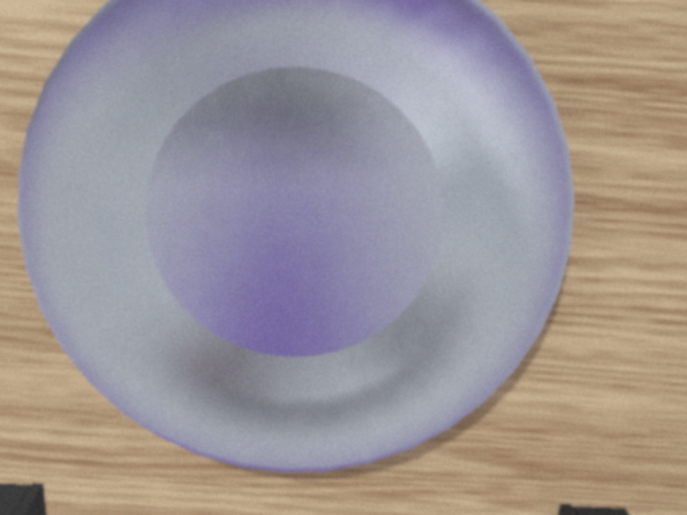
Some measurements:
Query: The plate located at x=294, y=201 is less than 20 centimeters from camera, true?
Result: No.
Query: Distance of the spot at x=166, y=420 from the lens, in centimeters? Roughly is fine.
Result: It's about 32 centimeters away.
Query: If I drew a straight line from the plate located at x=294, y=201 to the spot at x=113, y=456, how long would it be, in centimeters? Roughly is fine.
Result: That's roughly 15 centimeters.
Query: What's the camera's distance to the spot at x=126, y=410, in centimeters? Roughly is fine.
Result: About 32 centimeters from the camera.
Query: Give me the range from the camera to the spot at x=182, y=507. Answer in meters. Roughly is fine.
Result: About 0.36 meters from the camera.
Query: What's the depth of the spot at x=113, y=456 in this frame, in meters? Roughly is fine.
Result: 0.35 meters, roughly.
